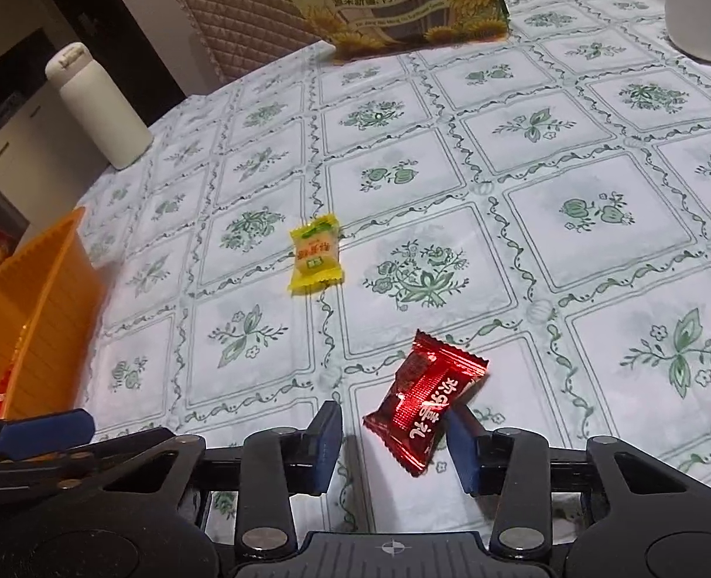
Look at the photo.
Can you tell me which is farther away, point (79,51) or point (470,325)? point (79,51)
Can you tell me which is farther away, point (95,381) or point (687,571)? point (95,381)
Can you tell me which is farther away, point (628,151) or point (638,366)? point (628,151)
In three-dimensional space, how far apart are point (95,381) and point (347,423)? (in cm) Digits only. 21.0
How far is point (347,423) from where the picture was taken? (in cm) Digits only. 18.6
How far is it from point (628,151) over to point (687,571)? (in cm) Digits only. 24.1
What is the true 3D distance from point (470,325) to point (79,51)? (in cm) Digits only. 53.0
